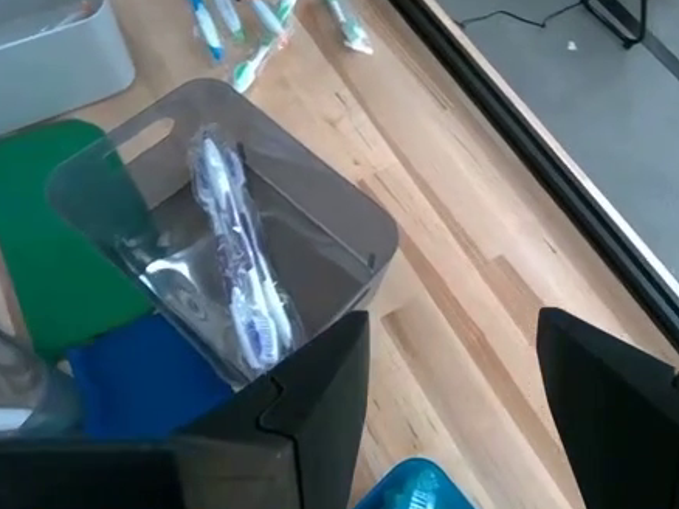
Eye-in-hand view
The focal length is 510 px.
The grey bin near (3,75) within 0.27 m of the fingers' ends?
No.

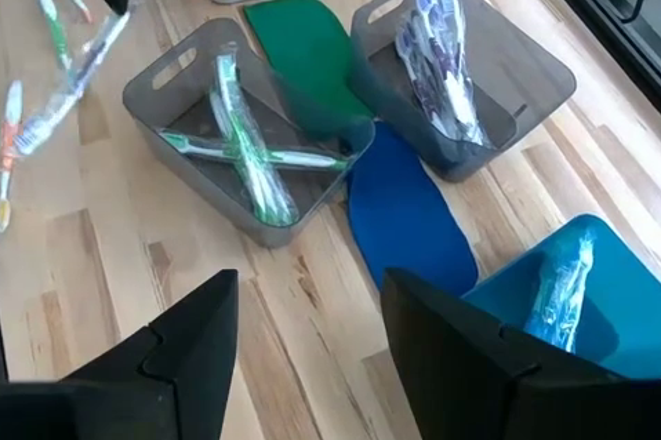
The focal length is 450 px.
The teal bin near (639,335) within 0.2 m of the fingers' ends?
No.

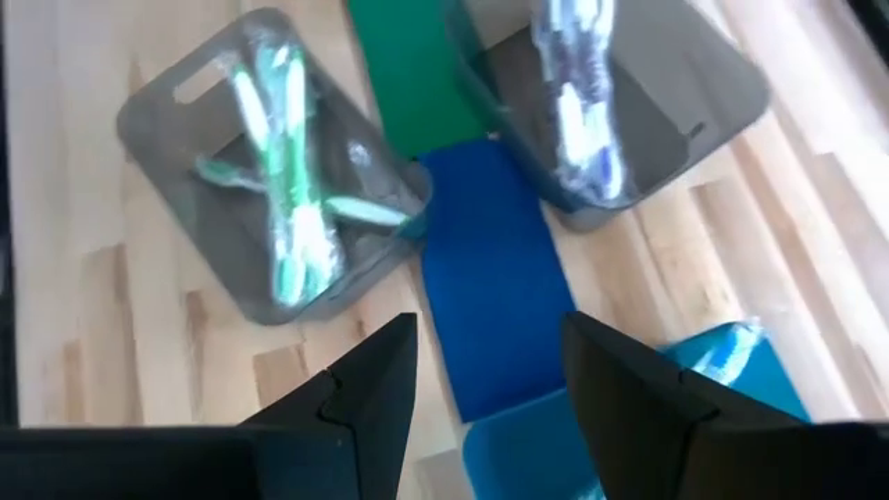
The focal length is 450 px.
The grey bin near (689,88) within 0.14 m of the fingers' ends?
No.

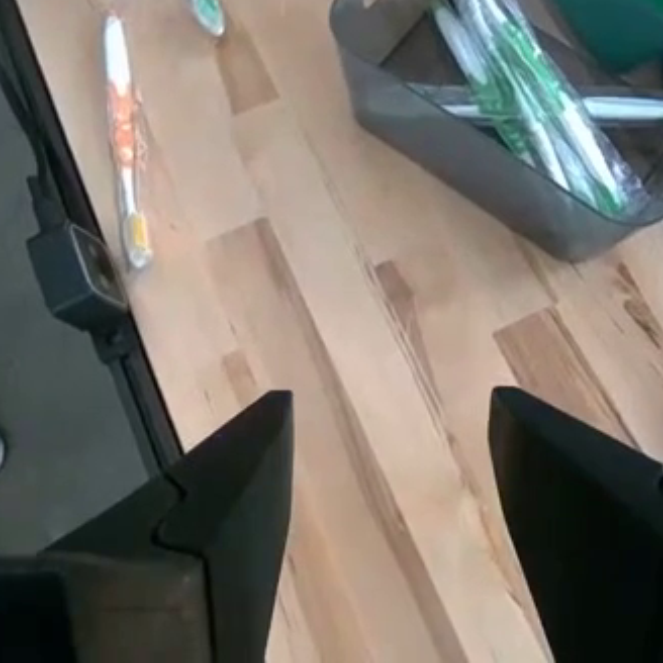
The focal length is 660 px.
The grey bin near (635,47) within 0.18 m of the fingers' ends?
No.

